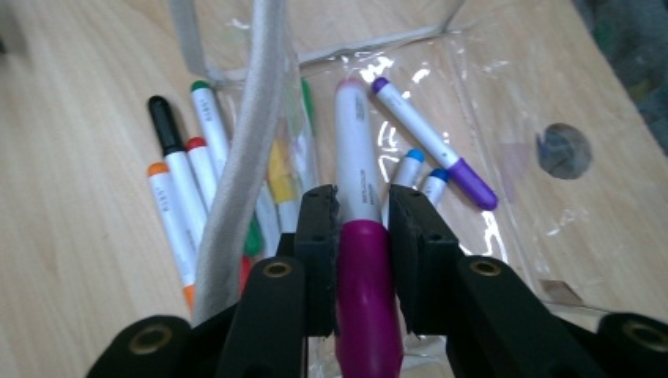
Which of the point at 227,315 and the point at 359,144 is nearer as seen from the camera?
the point at 227,315

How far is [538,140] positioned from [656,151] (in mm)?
112

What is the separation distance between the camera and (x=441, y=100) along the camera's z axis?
28.6 centimetres

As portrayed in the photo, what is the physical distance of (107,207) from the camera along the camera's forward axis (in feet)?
0.796

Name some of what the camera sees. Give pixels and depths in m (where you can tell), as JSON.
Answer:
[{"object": "magenta marker", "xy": [359, 237], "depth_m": 0.099}, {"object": "clear pouch", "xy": [542, 205]}]

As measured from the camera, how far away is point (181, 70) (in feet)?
0.869

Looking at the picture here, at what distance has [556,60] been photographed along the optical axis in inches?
12.01

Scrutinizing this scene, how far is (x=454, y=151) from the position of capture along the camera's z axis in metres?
0.279

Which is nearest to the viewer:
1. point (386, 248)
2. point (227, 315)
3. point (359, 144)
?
point (227, 315)

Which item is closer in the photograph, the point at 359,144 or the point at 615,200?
the point at 359,144

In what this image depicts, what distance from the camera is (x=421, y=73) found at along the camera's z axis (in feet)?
0.943

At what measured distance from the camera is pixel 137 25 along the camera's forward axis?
267mm

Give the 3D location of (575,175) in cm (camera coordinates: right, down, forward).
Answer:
(20.6, -1.1, 28.8)

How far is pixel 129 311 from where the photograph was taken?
0.234m

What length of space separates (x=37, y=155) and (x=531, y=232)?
0.378 metres

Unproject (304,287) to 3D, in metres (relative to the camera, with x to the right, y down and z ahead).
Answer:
(-0.005, 0.019, 0.066)

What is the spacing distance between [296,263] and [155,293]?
21.0 centimetres

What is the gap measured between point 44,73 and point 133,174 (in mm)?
102
